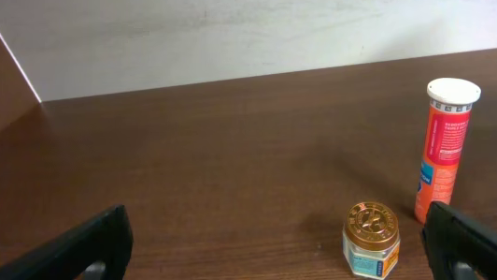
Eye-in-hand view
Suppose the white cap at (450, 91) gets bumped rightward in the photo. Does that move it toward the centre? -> No
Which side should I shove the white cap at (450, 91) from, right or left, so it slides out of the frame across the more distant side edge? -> Right
